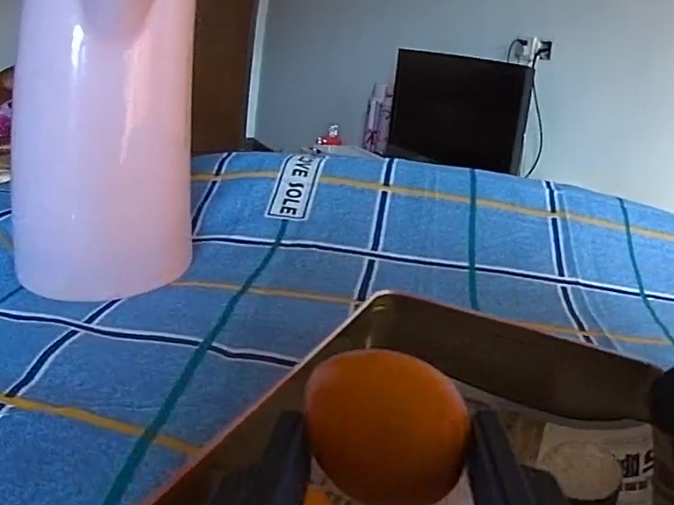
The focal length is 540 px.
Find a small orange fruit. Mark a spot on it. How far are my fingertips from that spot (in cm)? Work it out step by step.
Where the fingertips would meet: pixel (386, 430), depth ≈ 13.1 cm
Small orange fruit: pixel (385, 420), depth ≈ 10.6 cm
Forward = object depth − fingertip depth = 10.6 − 13.1 = -2.5 cm
Right of the fingertips ≈ 0.0 cm
Down from the fingertips ≈ -0.9 cm
Distance = √(forward² + right² + down²) = √((-2.5)² + 0.0² + (-0.9)²) = 2.7 cm
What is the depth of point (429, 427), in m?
0.11
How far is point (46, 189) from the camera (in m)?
0.28
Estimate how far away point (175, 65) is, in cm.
30.2
